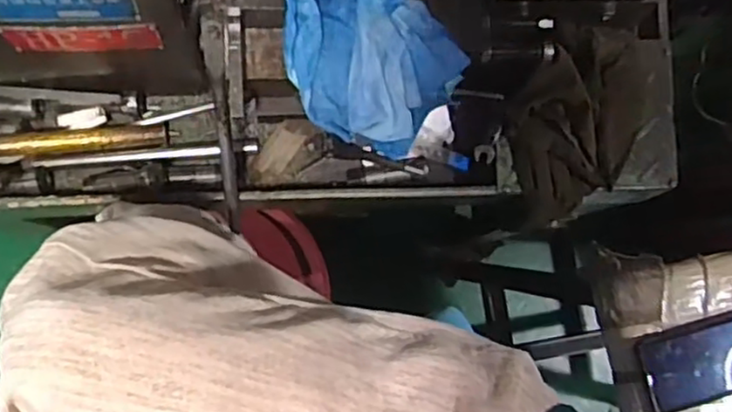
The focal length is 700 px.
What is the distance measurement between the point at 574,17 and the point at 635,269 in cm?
24.5

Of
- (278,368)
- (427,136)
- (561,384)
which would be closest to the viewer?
(278,368)

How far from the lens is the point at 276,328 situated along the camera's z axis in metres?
0.423

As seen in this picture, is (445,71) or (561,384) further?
(561,384)

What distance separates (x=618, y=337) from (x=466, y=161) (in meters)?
0.221

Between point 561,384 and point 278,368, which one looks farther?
point 561,384

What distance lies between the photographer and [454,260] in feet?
4.271

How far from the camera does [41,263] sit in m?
0.423

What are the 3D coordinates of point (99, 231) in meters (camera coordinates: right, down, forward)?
(-0.173, 0.017, 0.456)

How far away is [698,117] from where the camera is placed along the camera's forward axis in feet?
3.531

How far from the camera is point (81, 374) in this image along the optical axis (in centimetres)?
37.1

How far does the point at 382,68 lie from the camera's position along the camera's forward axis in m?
0.439

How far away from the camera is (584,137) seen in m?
0.613

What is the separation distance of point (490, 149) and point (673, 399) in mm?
288

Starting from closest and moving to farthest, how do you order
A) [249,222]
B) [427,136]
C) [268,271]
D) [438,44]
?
[438,44], [268,271], [427,136], [249,222]

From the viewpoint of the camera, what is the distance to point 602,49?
0.620 metres

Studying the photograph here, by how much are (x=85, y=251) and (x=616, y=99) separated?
45.2 centimetres

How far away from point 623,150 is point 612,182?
0.033 m

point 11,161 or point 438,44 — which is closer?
point 438,44

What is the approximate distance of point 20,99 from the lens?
0.612 m

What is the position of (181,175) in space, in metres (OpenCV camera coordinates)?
(-0.164, -0.027, 0.627)

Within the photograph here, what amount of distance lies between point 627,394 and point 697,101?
23.16 inches

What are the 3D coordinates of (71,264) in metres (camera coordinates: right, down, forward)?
(-0.179, 0.036, 0.426)
